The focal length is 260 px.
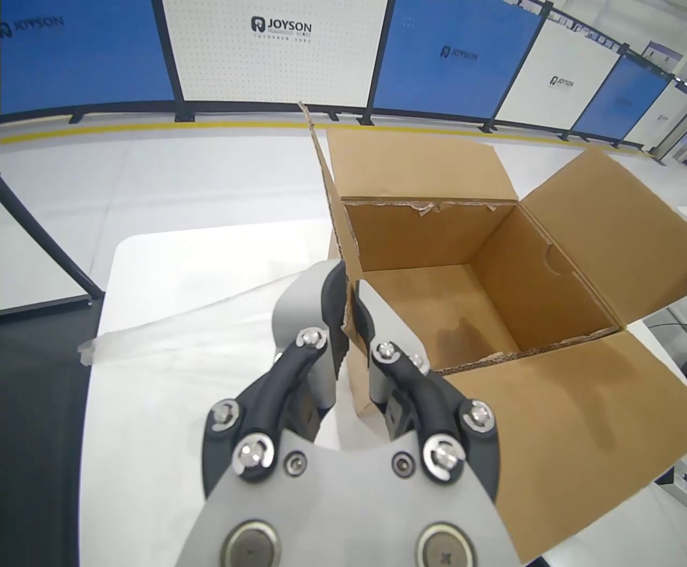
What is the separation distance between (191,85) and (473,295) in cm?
236.5

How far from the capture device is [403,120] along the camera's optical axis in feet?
7.975

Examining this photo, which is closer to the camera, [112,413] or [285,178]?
[112,413]

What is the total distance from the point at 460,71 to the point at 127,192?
274.3 cm

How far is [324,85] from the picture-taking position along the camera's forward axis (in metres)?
1.982

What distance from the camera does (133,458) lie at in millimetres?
261

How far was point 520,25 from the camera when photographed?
6.412 ft

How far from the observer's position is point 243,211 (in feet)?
4.771

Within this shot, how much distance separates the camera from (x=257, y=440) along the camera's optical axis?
0.202 ft

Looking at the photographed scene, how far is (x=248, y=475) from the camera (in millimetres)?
56

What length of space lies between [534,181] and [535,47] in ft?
4.121

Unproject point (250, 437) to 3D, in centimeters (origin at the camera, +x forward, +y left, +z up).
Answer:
(6.2, 2.5, -3.8)

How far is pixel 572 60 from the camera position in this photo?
7.569 feet

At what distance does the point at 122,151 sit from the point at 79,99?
555mm

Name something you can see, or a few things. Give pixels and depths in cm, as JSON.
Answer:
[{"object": "bare box wall", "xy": [418, 235], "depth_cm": 36.2}]

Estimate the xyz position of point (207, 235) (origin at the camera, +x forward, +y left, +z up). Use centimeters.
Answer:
(45.7, 26.0, 8.8)

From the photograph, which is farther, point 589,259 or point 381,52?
point 381,52

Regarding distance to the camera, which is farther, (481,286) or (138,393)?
(481,286)
